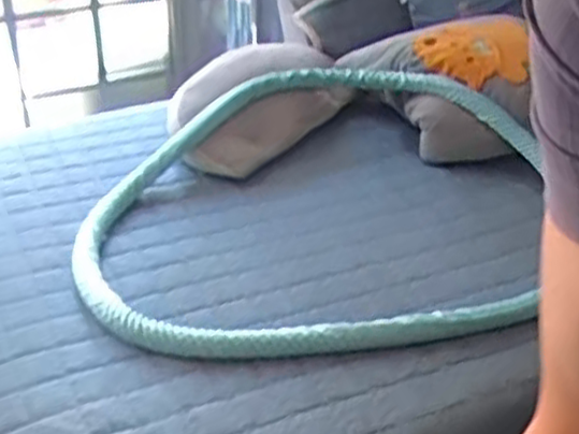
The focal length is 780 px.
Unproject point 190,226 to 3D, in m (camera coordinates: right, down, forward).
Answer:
(-0.135, 0.012, 1.060)

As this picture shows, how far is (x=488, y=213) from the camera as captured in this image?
3.622 feet

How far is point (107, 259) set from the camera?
991 millimetres

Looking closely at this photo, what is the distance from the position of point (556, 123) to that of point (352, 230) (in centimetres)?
77.3

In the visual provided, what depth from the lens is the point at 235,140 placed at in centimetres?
117.3

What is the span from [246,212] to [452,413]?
40.8cm

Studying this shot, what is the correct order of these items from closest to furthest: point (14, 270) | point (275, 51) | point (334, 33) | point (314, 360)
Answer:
1. point (314, 360)
2. point (14, 270)
3. point (275, 51)
4. point (334, 33)

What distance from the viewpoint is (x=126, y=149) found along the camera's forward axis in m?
1.168

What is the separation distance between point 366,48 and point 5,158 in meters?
0.597

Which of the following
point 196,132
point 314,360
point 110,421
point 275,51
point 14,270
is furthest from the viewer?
point 275,51

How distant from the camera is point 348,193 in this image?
1.147m

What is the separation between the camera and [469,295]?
0.965 m

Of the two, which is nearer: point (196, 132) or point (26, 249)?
point (26, 249)

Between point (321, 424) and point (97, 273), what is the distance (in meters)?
0.350

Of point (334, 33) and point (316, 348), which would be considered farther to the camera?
point (334, 33)

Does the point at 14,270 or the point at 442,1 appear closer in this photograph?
the point at 14,270

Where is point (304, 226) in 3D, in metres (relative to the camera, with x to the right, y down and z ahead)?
(0.021, 0.013, 1.075)

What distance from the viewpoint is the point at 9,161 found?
106.7 cm

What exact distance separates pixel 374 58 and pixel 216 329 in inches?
23.44

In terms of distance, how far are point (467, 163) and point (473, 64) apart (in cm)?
16.2

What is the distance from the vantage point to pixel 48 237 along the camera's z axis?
3.341 ft

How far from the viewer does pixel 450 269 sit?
3.315 ft

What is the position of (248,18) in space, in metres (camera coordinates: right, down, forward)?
(-0.113, -0.549, 2.160)
